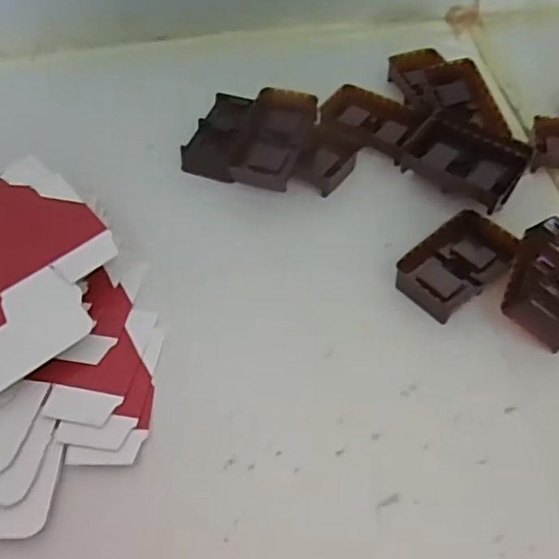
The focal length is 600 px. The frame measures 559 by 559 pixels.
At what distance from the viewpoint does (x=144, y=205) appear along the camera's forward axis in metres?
0.534

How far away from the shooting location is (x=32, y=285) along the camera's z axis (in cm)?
45.0

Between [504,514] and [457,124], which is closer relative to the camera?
[504,514]

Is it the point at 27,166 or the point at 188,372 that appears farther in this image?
the point at 27,166

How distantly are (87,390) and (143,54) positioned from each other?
16.29 inches

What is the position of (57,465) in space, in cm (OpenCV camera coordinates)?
(-14.4, 12.1, 38.9)

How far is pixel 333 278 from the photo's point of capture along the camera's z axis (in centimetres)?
48.7

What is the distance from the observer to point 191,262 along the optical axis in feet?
1.632

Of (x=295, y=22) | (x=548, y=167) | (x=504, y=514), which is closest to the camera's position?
(x=504, y=514)

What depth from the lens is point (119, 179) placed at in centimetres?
55.3

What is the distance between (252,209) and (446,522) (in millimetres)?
292

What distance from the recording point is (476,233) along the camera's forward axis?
1.610 feet

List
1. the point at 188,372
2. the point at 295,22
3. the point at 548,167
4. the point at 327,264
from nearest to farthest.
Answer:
the point at 188,372 → the point at 327,264 → the point at 548,167 → the point at 295,22

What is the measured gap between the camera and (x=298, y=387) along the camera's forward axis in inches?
16.83

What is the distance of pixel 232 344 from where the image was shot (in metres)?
0.448

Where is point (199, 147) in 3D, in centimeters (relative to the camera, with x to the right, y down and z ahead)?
(-7.6, -12.5, 56.6)

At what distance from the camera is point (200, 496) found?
1.252ft

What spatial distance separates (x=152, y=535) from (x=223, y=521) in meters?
0.044

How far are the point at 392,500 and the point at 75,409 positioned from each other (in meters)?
0.220

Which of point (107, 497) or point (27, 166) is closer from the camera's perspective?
point (107, 497)

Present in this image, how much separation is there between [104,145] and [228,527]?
0.383m

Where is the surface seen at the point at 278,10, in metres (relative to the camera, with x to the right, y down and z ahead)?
(-0.001, -0.319, 0.708)

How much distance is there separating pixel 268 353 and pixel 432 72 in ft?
1.064
